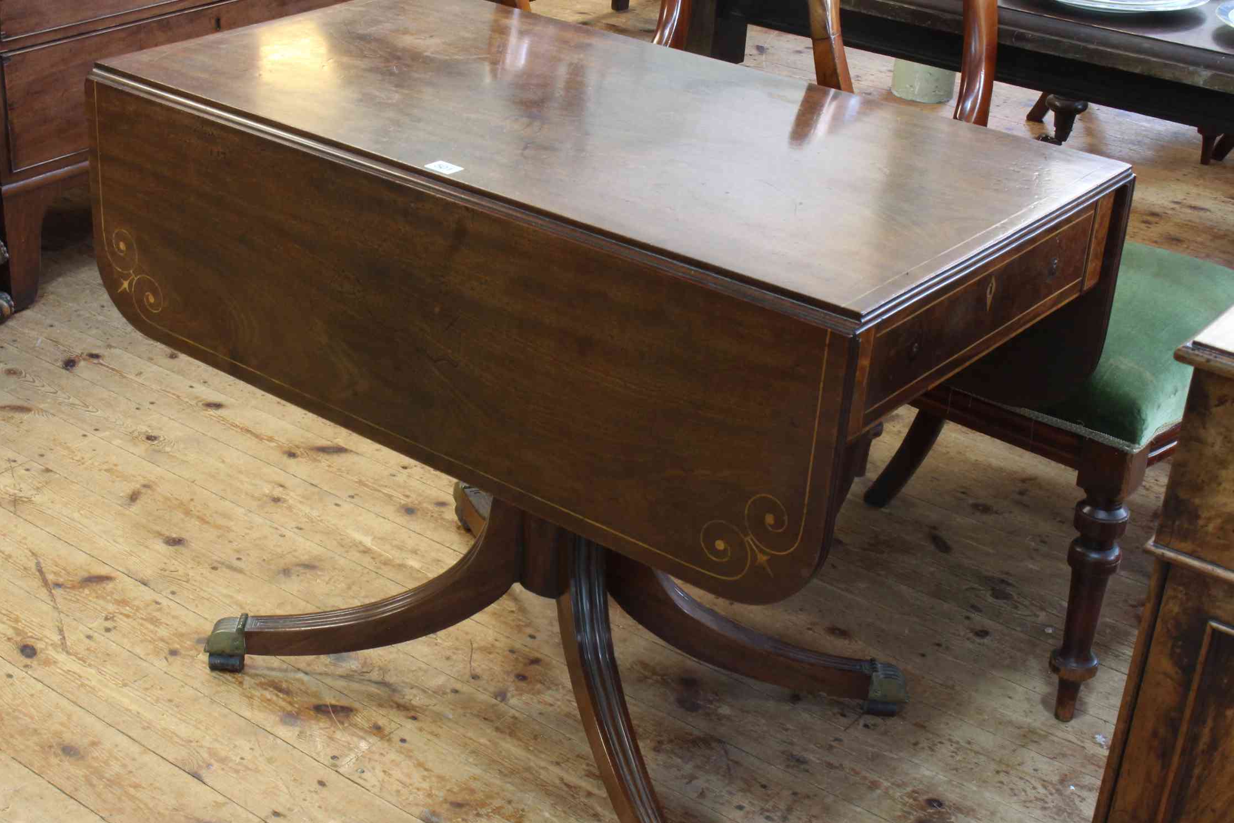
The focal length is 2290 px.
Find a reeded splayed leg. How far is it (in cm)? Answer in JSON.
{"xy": [614, 724], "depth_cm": 277.6}
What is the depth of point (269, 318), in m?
2.686
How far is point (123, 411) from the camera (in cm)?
363.8
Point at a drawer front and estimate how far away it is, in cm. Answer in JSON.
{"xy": [975, 317], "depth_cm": 236.3}
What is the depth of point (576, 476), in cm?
245.4
